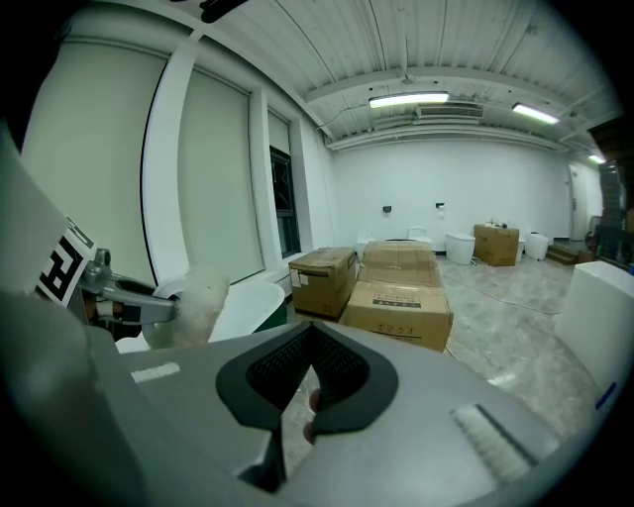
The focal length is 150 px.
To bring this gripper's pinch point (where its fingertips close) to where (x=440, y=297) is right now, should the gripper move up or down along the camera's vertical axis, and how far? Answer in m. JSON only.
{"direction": "down", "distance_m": 0.188}

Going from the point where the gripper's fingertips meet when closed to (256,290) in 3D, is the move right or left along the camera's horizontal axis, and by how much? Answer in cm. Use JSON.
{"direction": "left", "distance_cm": 38.8}

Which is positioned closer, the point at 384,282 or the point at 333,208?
the point at 384,282

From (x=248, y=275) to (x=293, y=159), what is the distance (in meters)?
1.730

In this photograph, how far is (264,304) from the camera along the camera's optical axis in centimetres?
94.8

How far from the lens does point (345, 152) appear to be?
9.249ft

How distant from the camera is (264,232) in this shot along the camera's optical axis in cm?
144.8

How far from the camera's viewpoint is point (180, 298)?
0.465 feet

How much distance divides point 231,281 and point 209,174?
2.968 feet

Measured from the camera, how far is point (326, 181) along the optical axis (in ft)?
8.515

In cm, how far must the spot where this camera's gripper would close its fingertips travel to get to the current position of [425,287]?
96.1

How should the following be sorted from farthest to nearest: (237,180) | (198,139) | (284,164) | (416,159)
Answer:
(416,159) → (284,164) → (237,180) → (198,139)

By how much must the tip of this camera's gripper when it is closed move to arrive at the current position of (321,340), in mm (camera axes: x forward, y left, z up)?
(-14, -12, -6)

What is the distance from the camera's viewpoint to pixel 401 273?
92.0cm

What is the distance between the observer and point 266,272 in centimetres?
146.0

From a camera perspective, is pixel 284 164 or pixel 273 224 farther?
pixel 284 164

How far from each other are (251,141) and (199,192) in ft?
2.645

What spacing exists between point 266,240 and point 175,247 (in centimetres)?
84.0

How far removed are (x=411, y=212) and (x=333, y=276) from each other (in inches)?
96.89

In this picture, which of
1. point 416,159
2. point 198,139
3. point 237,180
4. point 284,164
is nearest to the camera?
point 198,139

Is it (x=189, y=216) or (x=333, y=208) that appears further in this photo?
(x=333, y=208)

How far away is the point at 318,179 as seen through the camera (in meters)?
2.322

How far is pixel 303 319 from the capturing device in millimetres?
1358

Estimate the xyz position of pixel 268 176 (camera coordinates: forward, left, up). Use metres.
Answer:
(1.346, 0.437, 0.737)

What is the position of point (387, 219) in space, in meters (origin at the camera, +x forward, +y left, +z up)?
(2.796, -1.481, 0.658)

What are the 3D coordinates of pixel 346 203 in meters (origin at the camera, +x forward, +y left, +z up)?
(3.062, -0.686, 1.033)

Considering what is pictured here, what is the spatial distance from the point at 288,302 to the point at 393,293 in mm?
1217
